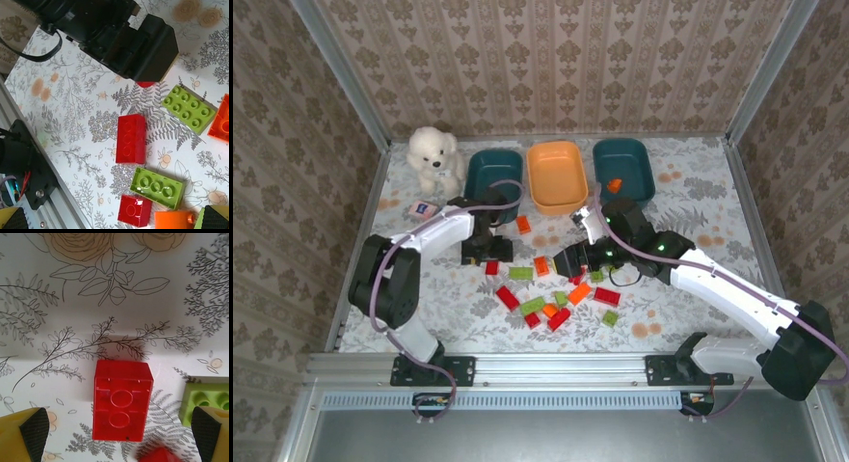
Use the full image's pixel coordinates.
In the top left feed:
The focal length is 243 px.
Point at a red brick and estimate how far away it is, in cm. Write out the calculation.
Location: (130, 139)
Opposite edges: (130, 163), (132, 114)
Size in the image = sqrt((132 - 130)**2 + (163 - 114)**2) = 49 px
Physical size ~ 6.4 cm
Distance = focal length * physical size / size in the image = 243 * 6.4 / 49 = 31.7 cm
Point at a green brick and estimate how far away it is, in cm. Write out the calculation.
Location: (189, 109)
Opposite edges: (179, 120), (196, 99)
Size in the image = sqrt((196 - 179)**2 + (120 - 99)**2) = 27 px
Physical size ~ 3.1 cm
Distance = focal length * physical size / size in the image = 243 * 3.1 / 27 = 27.9 cm
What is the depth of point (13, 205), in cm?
46.9
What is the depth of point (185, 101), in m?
0.29
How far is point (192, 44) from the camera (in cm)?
31.5
